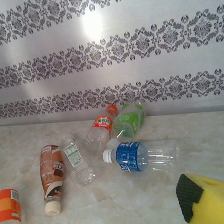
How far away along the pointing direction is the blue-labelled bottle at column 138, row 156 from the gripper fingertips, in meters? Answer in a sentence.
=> Measured along the approach axis, the fingertips are short of the blue-labelled bottle at column 138, row 156 by 0.222 m.
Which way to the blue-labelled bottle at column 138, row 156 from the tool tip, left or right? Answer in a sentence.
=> To reach the blue-labelled bottle at column 138, row 156, the hand has to go right.
